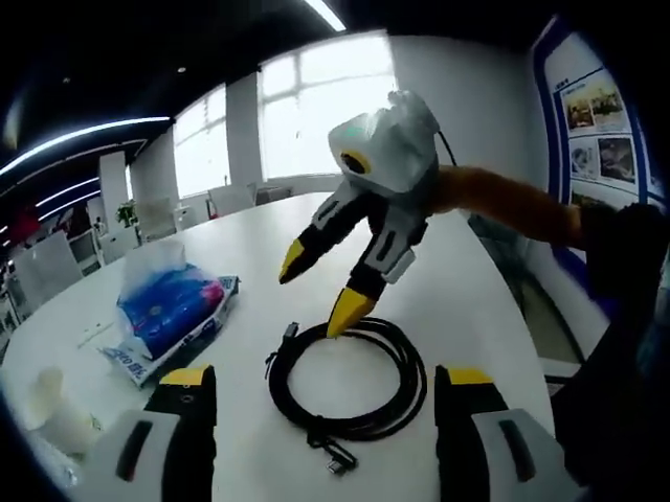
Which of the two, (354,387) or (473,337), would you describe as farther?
(473,337)

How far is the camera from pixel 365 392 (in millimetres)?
156

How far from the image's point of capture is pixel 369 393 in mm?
155

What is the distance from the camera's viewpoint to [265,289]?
324 mm

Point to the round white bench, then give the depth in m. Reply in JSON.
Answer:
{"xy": [462, 294], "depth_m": 0.275}

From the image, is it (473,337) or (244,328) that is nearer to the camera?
(473,337)

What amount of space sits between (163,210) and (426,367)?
273.5 centimetres

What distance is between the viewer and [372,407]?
0.142 metres

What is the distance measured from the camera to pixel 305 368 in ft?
0.603

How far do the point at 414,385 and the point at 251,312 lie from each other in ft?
0.685

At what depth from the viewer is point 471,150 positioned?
1494 mm

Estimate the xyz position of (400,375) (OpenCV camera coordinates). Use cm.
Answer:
(5.7, 9.2, 16.3)

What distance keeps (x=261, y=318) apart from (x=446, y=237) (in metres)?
0.476

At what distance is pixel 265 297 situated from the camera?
30.0cm

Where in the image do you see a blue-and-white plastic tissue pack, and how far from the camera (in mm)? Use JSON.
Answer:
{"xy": [173, 314], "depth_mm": 185}

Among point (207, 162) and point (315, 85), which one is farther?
point (207, 162)

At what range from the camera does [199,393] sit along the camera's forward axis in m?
0.067

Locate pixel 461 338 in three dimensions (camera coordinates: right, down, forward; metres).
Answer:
(0.137, 0.077, 0.198)

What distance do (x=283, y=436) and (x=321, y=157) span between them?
8.220 feet
